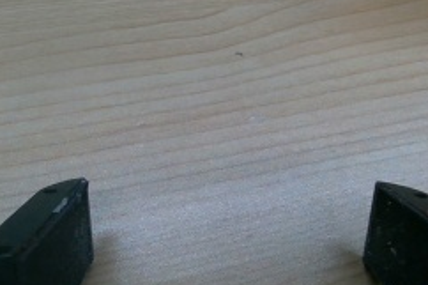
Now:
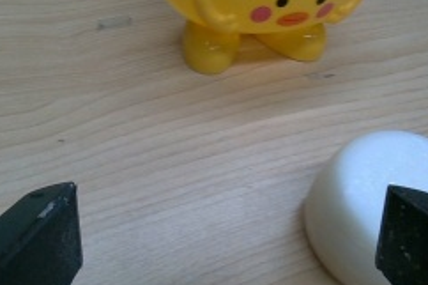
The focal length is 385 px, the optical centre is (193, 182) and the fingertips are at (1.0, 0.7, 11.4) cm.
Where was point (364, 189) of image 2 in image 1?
out of view
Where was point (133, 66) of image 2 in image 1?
out of view
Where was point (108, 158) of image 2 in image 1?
[299, 79]
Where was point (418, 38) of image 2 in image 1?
out of view
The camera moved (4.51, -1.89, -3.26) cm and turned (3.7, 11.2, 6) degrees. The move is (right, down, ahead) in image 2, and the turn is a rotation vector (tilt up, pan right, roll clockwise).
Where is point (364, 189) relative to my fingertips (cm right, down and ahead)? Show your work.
Same point in image 1: out of view, so can't triangulate
Depth by eye ~ 13.6 cm
Right of the camera = (x - centre x) * depth / focal length = (364 - 193) * 13.6 / 385 = 6.0 cm
Down from the camera = (y - centre y) * depth / focal length = (189 - 182) * 13.6 / 385 = 0.2 cm
From the fingertips = (right, down, depth) - fingertips = (6.0, 0.2, 13.6) - (1.0, 0.7, 11.4) = (5.0, -0.5, 2.2) cm
Between the fingers? no
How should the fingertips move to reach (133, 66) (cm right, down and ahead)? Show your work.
Same point in image 1: out of view, so can't triangulate
Depth by eye ~ 21.0 cm
Right of the camera = (x - centre x) * depth / focal length = (133 - 193) * 21.0 / 385 = -3.3 cm
Down from the camera = (y - centre y) * depth / focal length = (66 - 182) * 21.0 / 385 = -6.3 cm
From the fingertips = (right, down, depth) - fingertips = (-3.3, -6.3, 21.0) - (1.0, 0.7, 11.4) = (-4.3, -7.0, 9.6) cm
Between the fingers? no
